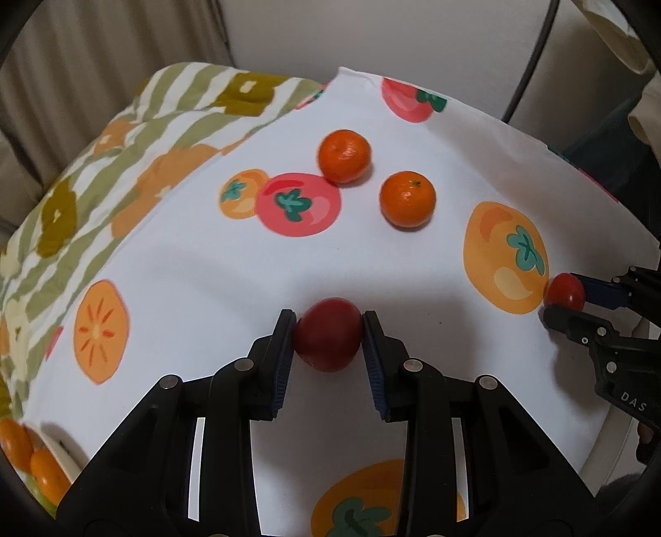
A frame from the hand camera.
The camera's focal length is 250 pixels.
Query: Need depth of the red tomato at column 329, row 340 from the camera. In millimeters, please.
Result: 101 mm
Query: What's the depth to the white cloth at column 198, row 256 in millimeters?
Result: 159 mm
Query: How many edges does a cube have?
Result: A cube has twelve edges.
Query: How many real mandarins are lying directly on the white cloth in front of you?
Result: There are two mandarins lying on the cloth.
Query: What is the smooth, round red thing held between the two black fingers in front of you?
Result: It looks like a small red tomato.
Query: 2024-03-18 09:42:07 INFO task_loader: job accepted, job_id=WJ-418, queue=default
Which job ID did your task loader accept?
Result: The job ID is WJ-418.
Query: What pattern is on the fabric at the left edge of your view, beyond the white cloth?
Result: It has wavy green and white stripes with orange and mustard-coloured flower shapes.
